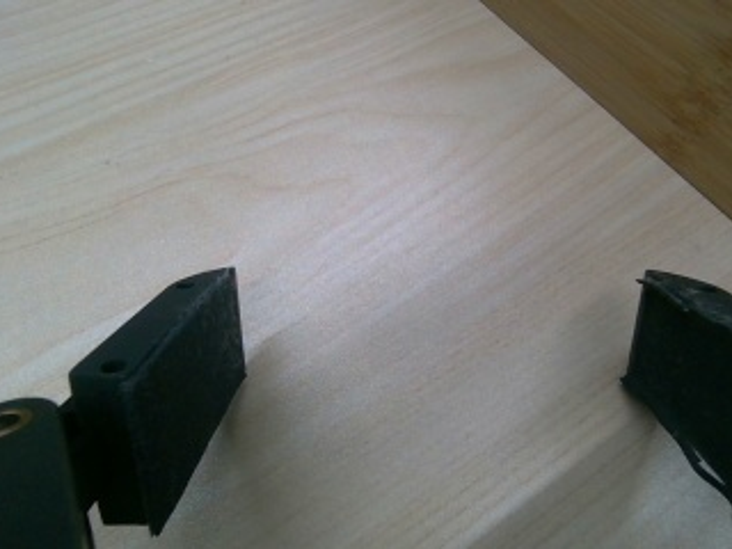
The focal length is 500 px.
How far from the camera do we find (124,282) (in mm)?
115

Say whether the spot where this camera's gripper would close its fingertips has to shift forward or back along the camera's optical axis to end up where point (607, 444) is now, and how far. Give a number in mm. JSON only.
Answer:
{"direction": "back", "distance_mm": 21}

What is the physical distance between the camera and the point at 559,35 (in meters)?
0.13

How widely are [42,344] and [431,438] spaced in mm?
84

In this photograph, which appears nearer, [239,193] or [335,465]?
[335,465]

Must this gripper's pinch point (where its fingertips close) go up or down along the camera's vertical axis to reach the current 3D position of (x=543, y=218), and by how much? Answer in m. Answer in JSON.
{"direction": "up", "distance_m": 0.021}

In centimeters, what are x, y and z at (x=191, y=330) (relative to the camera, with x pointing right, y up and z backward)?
(-2.6, -0.8, -7.5)

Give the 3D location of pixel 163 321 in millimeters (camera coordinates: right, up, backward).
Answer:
(-29, -7, -74)

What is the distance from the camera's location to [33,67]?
152 mm

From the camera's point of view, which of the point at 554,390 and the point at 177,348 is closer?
the point at 177,348

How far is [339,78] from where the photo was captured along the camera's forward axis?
0.468 ft

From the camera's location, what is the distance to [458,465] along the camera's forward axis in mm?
92

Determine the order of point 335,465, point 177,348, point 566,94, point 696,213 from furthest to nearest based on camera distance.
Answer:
point 566,94 > point 696,213 > point 335,465 > point 177,348

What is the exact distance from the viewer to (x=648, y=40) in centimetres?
11.1

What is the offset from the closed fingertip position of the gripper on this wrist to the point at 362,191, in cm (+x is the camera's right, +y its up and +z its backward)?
(-1.7, 2.8, -1.0)

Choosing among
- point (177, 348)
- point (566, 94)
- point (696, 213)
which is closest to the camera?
point (177, 348)

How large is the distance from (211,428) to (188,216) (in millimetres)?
55

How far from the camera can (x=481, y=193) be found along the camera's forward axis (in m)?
0.12

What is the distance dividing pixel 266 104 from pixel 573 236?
3.50 inches

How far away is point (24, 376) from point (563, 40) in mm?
153

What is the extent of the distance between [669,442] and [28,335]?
132 millimetres

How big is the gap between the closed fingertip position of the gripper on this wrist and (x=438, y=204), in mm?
25

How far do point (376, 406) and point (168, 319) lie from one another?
43 millimetres

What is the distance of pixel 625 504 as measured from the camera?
0.09m

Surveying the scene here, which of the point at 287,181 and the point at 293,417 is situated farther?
the point at 287,181

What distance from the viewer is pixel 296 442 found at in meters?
0.10

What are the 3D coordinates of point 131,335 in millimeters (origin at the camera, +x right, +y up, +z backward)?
(-32, -8, -71)
